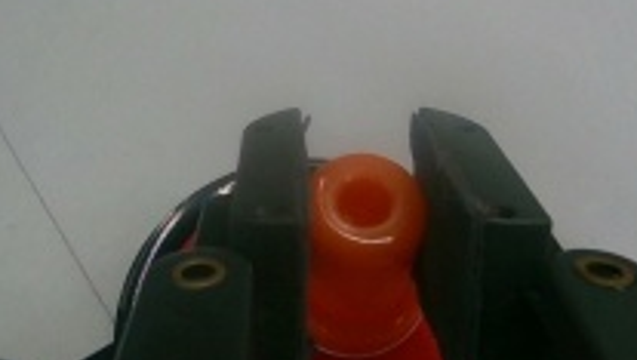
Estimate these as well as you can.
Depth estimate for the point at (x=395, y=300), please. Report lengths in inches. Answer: 3.8 inches
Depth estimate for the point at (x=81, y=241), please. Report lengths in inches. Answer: 5.5 inches
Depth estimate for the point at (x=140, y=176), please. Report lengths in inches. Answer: 5.9 inches
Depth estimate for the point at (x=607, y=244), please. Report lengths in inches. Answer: 5.7 inches
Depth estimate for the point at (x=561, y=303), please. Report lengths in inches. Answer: 2.7 inches
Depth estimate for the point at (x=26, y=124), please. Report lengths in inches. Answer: 6.2 inches
